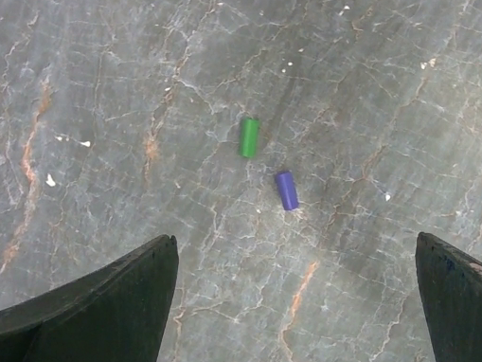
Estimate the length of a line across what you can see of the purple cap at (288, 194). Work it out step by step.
Actual size ~ 3.3 cm
Endpoints: (281, 170), (293, 210)
Size in pixels = sqrt((293 - 281)**2 + (210 - 170)**2) = 42 px
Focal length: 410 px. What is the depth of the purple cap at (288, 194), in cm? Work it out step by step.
Distance from the camera = focal length * actual size / size in pixels = 410 * 3.3 / 42 = 32.2 cm
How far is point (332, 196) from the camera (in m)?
0.337
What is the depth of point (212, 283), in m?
0.355
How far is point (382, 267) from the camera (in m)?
0.342
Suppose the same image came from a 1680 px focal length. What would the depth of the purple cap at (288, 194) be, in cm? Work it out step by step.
Distance from the camera = focal length * actual size / size in pixels = 1680 * 3.3 / 42 = 132.0 cm
